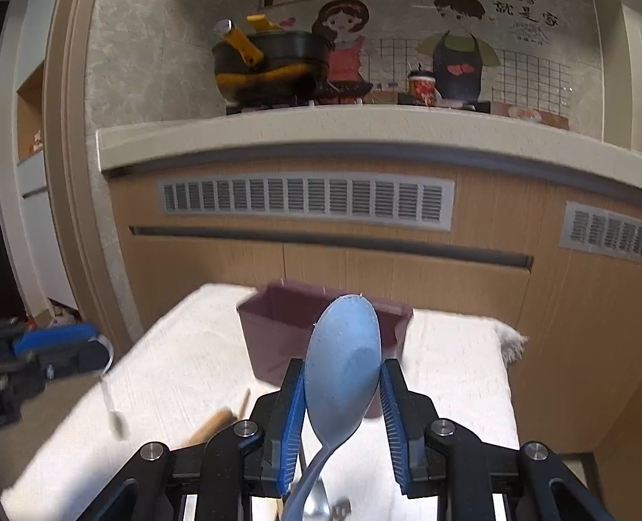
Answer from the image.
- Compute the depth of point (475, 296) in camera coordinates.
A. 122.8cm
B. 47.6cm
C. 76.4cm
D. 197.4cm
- B
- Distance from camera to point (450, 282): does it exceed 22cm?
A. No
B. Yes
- B
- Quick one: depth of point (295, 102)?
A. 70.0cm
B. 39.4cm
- A
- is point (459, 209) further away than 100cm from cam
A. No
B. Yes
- A
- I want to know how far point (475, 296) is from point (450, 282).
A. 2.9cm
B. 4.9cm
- B
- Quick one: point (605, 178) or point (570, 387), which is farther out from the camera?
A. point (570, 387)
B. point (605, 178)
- A
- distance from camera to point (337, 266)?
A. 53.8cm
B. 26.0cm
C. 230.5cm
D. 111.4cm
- A
